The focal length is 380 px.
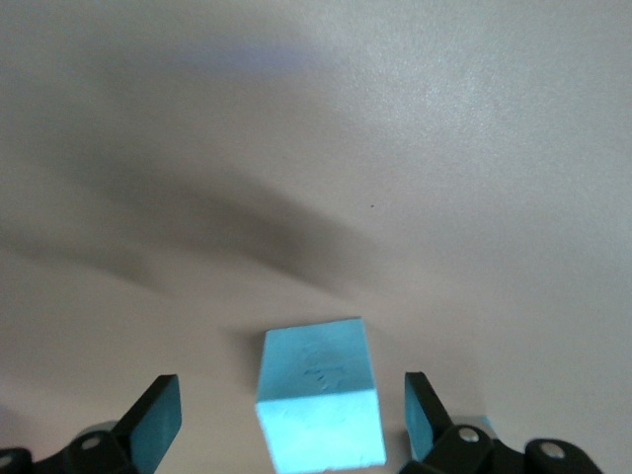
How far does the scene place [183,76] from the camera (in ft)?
0.579

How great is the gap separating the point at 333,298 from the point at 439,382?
102 mm

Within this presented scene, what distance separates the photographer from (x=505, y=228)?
21.3 centimetres

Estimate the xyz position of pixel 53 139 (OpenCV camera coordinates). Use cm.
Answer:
(-13.1, -4.9, 18.7)

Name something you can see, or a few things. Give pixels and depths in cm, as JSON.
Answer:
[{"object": "light blue block", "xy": [321, 405], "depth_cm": 19.0}]

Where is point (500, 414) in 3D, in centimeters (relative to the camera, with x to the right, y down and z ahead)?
(13.2, 12.7, 27.4)

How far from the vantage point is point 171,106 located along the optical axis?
0.597 feet

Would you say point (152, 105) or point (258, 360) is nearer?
point (152, 105)

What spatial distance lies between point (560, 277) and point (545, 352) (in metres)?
0.057

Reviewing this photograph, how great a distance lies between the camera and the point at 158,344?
9.49 inches

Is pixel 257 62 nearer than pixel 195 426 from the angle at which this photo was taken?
Yes

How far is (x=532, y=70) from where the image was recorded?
179mm

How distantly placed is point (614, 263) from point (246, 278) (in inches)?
8.55

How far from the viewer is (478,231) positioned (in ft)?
0.698

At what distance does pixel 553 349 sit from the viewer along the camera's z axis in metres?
0.250

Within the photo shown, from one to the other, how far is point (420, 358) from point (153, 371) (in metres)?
0.176

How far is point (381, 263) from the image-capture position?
0.723ft

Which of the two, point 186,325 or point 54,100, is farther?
point 186,325
